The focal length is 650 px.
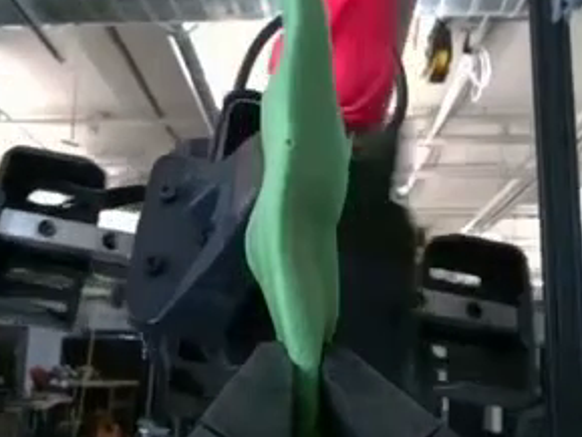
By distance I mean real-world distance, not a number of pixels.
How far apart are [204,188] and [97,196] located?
0.047 meters

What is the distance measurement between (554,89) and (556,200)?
0.407ft

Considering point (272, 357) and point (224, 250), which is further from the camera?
point (224, 250)

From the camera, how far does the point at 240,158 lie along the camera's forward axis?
15.6cm

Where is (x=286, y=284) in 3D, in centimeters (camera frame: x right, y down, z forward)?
(-0.1, 1.0, 9.4)

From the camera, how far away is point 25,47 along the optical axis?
11.725 feet

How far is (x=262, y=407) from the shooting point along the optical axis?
78 mm

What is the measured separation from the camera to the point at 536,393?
8.12 inches

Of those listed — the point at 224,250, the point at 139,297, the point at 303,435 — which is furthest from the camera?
the point at 139,297

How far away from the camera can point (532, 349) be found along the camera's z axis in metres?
0.212

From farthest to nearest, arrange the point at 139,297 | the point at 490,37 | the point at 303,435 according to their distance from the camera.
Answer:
the point at 490,37, the point at 139,297, the point at 303,435

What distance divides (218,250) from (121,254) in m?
0.051

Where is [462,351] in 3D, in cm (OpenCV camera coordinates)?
(5.5, 4.3, 21.3)

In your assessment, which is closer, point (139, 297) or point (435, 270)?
point (139, 297)

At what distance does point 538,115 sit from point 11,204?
26.69 inches

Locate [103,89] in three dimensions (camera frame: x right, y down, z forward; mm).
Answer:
(-1143, -780, 3958)

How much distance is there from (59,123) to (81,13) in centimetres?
193.3

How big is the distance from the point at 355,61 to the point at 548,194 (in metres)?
0.660

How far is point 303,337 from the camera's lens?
3.69 inches

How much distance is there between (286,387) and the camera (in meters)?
0.085

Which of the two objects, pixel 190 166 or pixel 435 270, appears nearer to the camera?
pixel 190 166

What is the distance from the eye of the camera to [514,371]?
0.690 feet

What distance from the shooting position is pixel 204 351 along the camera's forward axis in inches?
6.97
